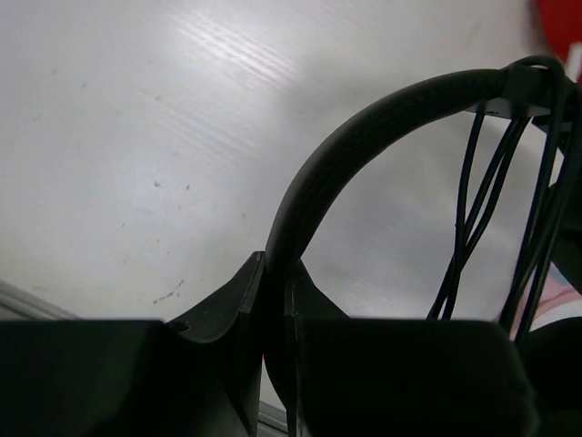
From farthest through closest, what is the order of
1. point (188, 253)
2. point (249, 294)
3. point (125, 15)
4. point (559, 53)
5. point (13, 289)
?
1. point (13, 289)
2. point (188, 253)
3. point (125, 15)
4. point (559, 53)
5. point (249, 294)

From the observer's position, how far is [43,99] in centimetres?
27.4

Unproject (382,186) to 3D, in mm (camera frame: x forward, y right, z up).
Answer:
(291, 74, 29)

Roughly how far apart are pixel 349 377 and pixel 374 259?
0.291 metres

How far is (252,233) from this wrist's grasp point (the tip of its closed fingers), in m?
0.161

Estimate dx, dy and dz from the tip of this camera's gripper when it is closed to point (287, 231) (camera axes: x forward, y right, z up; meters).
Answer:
(-0.038, 0.005, 0.014)

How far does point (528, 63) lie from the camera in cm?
11.3

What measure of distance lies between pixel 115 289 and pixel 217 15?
0.250 metres

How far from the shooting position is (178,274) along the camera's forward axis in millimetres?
323

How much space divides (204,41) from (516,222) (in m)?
0.288

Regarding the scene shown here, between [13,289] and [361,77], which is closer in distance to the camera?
[361,77]

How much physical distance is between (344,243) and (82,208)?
22.7 centimetres

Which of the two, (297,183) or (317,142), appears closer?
(297,183)

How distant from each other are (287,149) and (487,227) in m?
0.181

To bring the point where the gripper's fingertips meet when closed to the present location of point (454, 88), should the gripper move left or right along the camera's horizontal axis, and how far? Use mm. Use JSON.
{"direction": "right", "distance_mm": 55}

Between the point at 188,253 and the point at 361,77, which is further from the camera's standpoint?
the point at 188,253

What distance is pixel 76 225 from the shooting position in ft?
1.015

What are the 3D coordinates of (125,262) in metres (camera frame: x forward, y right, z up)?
(0.321, -0.150, -0.037)

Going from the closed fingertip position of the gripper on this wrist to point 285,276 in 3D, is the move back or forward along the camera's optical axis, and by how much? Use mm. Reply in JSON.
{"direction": "back", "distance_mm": 38}

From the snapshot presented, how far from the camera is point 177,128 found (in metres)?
0.279

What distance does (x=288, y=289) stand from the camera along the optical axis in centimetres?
10.1

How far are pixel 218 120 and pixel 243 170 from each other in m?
0.043

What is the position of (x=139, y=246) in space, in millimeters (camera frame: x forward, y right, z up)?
(315, -134, -22)

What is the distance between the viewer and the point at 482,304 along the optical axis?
32.6 cm

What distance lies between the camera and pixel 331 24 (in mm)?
252

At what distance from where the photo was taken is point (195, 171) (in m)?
0.291

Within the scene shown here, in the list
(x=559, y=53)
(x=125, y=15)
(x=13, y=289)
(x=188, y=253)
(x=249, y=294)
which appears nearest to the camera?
(x=249, y=294)
